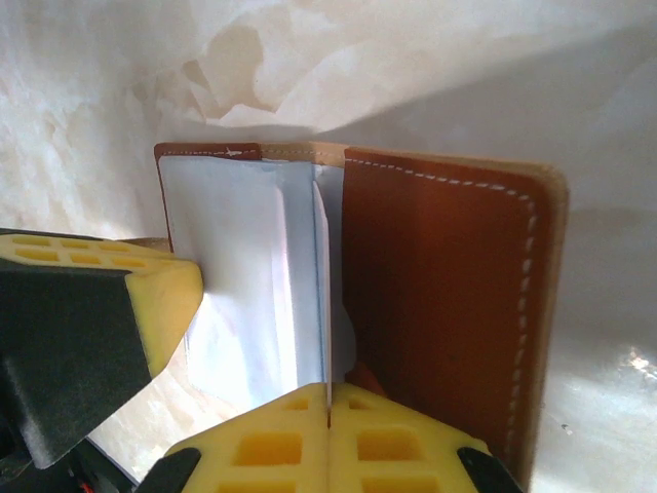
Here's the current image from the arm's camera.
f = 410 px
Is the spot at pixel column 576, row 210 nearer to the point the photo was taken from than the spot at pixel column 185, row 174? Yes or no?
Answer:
yes
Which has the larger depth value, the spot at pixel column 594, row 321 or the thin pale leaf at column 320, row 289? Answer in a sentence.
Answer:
The thin pale leaf at column 320, row 289 lies farther out.
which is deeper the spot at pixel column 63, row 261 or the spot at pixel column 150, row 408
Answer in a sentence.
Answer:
The spot at pixel column 150, row 408 is deeper.
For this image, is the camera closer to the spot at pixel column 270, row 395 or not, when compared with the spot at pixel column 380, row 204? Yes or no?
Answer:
no
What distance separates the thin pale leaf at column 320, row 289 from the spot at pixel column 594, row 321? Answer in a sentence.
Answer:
I get 70 millimetres.
